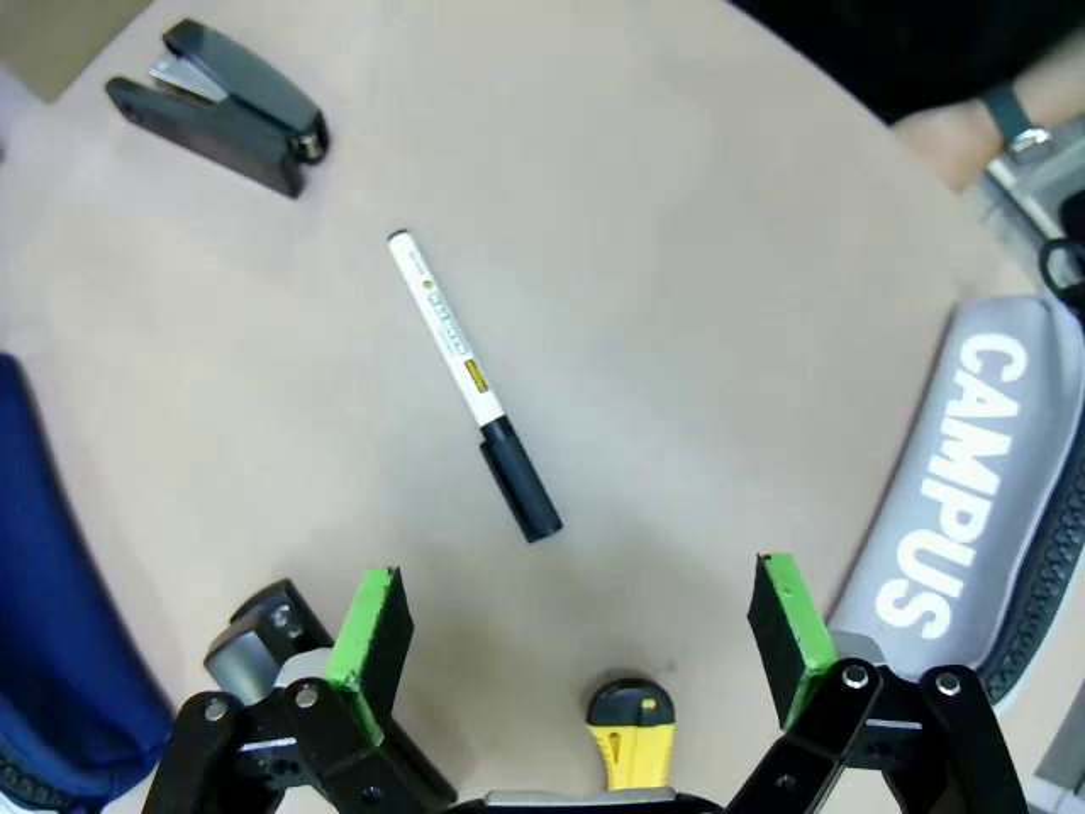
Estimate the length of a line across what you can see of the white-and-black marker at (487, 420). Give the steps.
True size ≈ 13.8 cm
Endpoints: (392, 235), (546, 535)
Size in the image = √((546 − 392)² + (535 − 235)²) = 337 px
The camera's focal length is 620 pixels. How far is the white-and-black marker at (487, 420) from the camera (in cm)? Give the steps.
Distance = focal length × true size ÷ size in the image = 620 × 13.8 ÷ 337 = 25.4 cm
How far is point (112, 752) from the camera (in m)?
0.18
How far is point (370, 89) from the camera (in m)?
0.26
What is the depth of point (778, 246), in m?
0.27
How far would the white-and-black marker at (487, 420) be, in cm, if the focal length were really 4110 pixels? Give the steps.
Distance = focal length × true size ÷ size in the image = 4110 × 13.8 ÷ 337 = 168.3 cm
